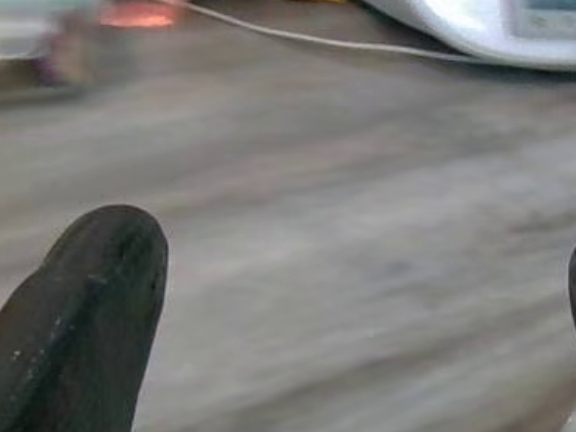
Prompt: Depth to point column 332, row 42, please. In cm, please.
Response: Around 43.8 centimetres.

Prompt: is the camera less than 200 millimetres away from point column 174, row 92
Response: no

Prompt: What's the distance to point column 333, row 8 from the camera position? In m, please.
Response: It's about 0.502 metres away.

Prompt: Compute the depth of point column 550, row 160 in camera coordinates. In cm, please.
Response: The camera is 34.1 centimetres from point column 550, row 160.

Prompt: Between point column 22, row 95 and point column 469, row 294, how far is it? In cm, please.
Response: My estimate is 24.1 centimetres.

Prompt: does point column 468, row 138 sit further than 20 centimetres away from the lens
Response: yes

